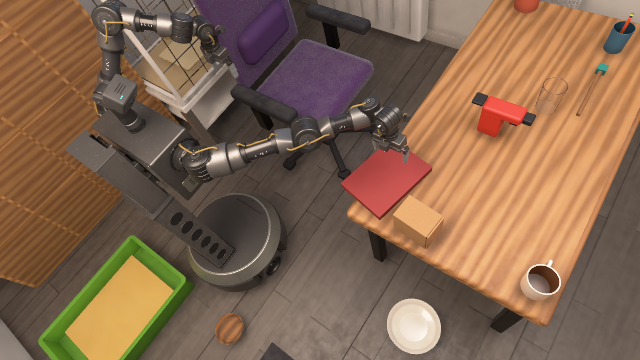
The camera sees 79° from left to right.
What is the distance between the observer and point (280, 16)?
2.036 meters

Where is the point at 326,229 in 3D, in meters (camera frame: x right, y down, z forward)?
(0.039, 0.294, 2.325)

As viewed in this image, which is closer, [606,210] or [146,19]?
[146,19]

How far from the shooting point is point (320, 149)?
2.610m

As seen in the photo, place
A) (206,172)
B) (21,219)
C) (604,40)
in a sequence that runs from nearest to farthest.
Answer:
(206,172)
(604,40)
(21,219)

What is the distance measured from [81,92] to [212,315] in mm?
1451

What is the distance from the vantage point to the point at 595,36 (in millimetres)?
1743

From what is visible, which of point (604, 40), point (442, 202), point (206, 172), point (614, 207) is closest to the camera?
point (206, 172)

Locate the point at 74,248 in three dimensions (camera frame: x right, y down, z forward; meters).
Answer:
(-1.631, 0.455, 2.604)

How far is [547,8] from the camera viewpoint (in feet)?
6.153

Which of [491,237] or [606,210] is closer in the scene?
[491,237]

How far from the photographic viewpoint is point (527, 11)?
187.6 cm

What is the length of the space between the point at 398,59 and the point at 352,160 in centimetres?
90.5

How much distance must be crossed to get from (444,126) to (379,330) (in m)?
1.074

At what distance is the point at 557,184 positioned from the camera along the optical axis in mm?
1453

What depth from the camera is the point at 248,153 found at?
1.321 metres

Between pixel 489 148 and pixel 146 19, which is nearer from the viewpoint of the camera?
pixel 146 19

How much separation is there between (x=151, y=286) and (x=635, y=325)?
2.482 m

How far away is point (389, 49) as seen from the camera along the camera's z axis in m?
2.928

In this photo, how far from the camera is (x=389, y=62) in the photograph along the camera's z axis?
2.866 meters

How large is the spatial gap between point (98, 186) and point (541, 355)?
268.6 cm

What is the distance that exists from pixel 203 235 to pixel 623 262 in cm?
204.7

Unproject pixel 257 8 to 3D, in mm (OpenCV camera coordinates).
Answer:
(-313, -859, 1963)
